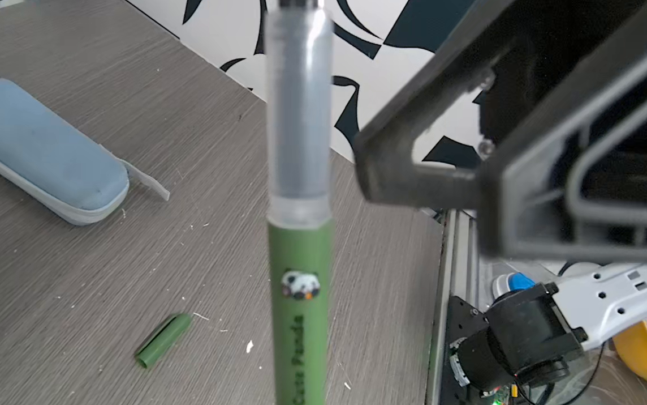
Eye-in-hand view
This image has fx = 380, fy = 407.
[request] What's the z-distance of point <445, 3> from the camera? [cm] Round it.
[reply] approximately 57 centimetres
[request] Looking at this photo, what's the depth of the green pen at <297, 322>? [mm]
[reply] approximately 70 millimetres
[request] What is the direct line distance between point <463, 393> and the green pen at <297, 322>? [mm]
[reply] approximately 465 millimetres
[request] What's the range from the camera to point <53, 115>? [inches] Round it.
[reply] approximately 15 inches
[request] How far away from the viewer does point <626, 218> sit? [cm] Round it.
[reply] approximately 7 centimetres
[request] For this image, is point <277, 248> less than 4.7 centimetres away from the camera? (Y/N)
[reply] N
